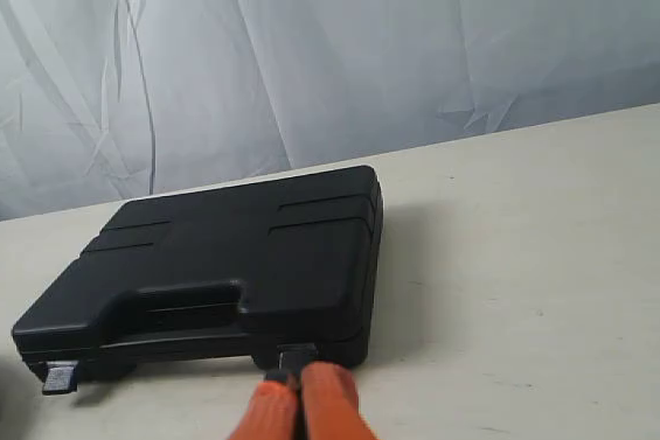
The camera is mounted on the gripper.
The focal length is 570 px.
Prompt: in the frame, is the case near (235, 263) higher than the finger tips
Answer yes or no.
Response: Yes.

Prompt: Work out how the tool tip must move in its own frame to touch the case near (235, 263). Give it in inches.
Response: 1.9 to the left; 3.4 down; 12.3 forward

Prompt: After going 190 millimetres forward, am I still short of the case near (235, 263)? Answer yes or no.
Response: Yes.

